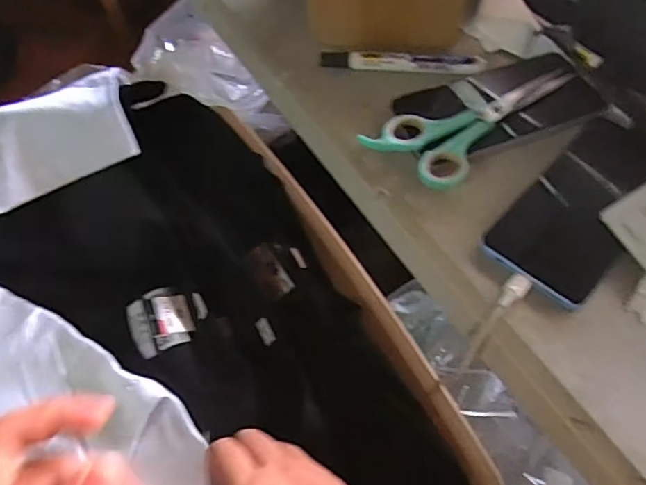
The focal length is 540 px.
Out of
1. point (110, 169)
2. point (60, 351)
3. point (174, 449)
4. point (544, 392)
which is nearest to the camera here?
point (544, 392)

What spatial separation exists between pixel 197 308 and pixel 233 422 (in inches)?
3.77

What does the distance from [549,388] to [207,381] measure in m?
0.229

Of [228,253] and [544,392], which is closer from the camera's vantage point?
[544,392]

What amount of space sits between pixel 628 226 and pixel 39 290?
446 mm

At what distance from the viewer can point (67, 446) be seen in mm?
373

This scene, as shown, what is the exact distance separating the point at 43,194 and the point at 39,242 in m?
0.042

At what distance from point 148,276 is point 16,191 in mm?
141

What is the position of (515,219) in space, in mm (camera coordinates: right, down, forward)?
(134, -16, 375)

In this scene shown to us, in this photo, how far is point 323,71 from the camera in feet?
1.540

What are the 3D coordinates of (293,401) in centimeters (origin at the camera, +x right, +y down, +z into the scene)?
(-2.0, 10.8, 36.4)

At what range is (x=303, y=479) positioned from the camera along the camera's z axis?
1.047 feet

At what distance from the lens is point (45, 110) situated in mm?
443

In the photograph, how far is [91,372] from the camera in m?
0.399

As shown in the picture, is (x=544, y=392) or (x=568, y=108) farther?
(x=568, y=108)

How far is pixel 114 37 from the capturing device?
160.3 cm

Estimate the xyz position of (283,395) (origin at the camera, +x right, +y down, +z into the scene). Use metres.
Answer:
(-0.028, 0.105, 0.370)

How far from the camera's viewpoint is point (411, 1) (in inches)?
17.66

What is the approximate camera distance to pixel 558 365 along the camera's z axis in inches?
12.49

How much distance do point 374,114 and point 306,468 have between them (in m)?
0.272

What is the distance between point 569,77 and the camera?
437 mm

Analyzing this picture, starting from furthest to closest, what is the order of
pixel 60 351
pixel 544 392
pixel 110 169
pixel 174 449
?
pixel 110 169 > pixel 60 351 > pixel 174 449 > pixel 544 392

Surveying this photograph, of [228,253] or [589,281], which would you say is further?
[228,253]
